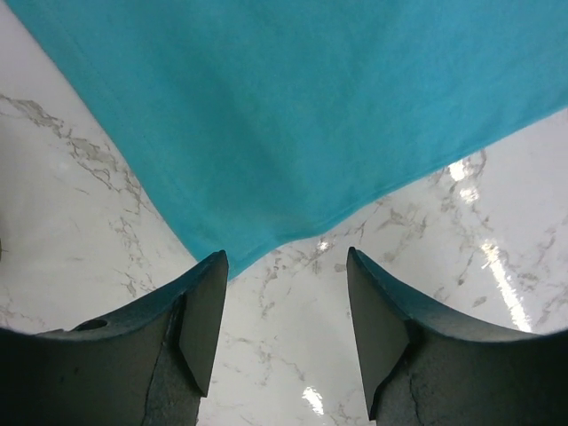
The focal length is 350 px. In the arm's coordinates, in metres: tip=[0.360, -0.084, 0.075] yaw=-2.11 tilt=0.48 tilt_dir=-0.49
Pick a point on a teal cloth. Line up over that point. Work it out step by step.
Teal cloth: at (263, 117)
Spot straight below the gripper: (288, 204)
Offset right in the image: about -0.014 m
Offset up in the image: about 0.050 m
Image right, in the arm's axes = (cos(yaw), sin(yaw)) = (cos(-2.11), sin(-2.11)) = (-0.513, -0.858)
Image up, in the arm's axes = (-sin(yaw), cos(yaw)) = (0.858, -0.513)
Move = offset right * image right + offset up * image up = -0.014 * (-0.513, -0.858) + 0.050 * (0.858, -0.513) = (0.050, -0.014) m
New position = tip + move = (0.360, -0.084) + (0.050, -0.014) = (0.410, -0.098) m
Distance to move = sqrt(0.050^2 + (-0.014)^2) = 0.052 m
Lined up before moving (within 0.02 m)? 0.052 >= 0.02, so no
